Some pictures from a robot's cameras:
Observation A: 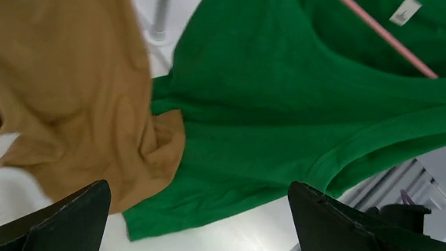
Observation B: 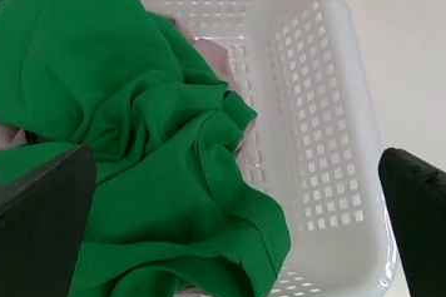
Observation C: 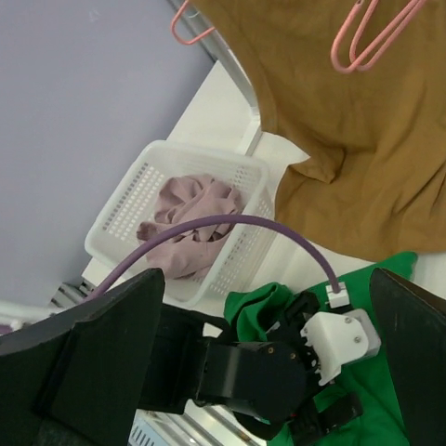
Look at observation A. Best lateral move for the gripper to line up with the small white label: right.
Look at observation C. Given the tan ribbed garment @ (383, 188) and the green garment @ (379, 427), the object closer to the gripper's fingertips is the green garment.
